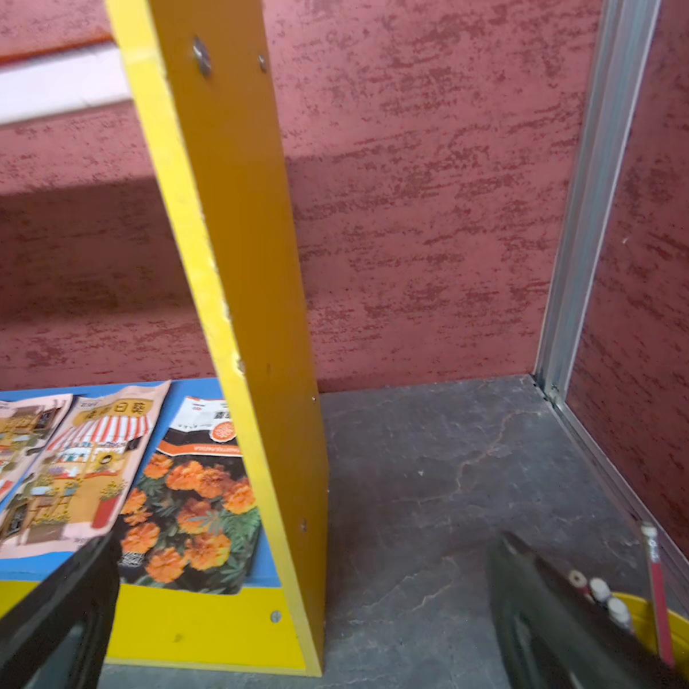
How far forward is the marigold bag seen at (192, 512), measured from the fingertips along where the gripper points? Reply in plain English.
13.9 centimeters forward.
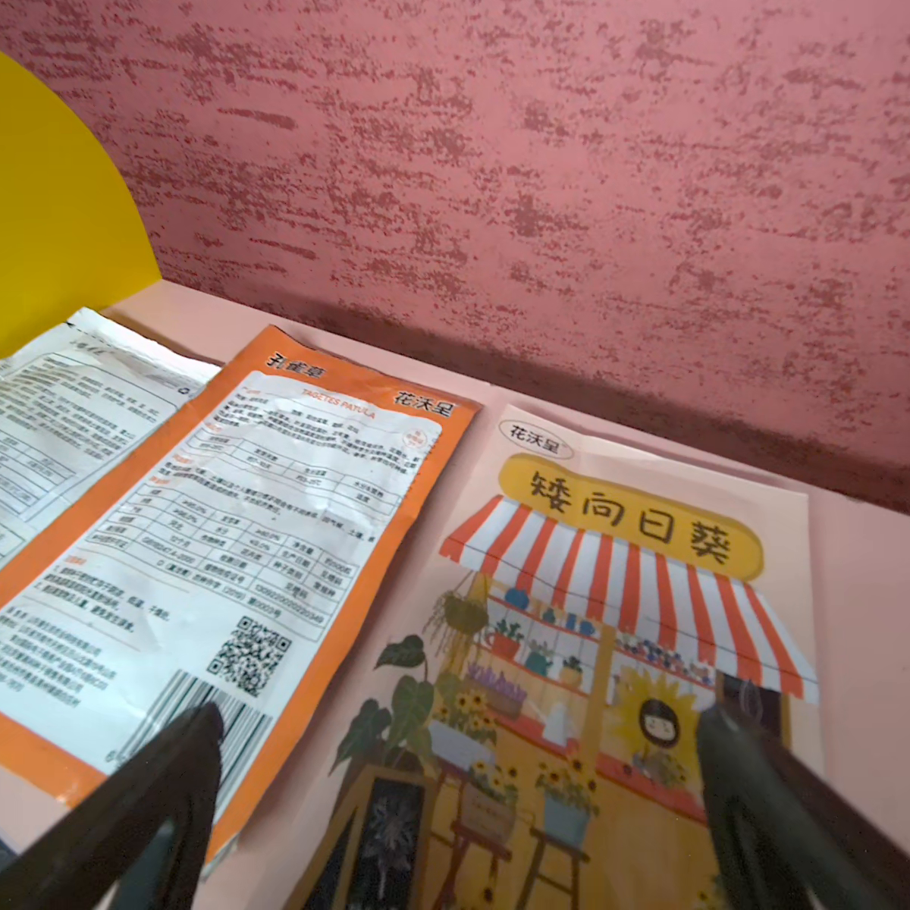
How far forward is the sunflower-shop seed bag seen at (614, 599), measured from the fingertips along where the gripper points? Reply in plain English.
5.8 centimeters forward.
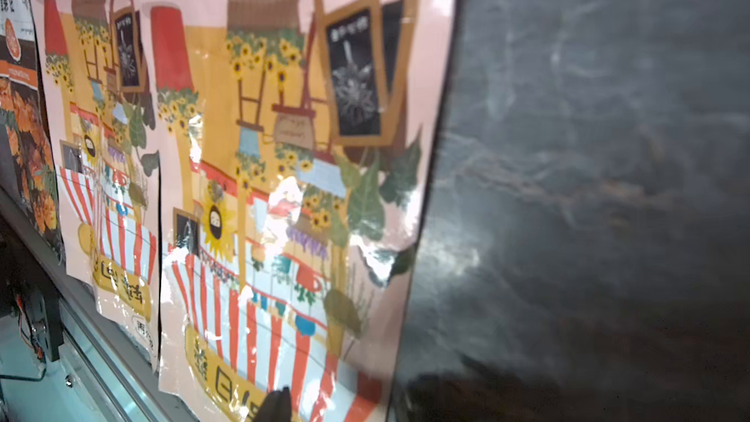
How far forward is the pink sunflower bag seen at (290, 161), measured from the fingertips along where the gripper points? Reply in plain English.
3.7 centimeters forward.
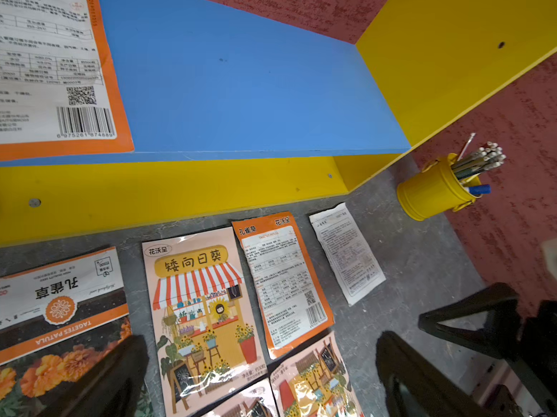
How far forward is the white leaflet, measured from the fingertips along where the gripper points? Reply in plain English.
26.9 centimeters forward.
